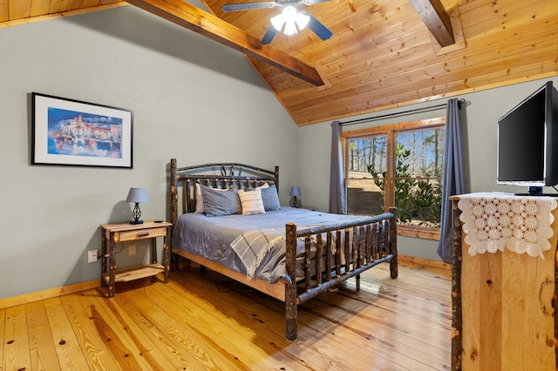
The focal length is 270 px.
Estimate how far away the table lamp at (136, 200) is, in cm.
292.8
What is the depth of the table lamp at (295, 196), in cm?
503.1
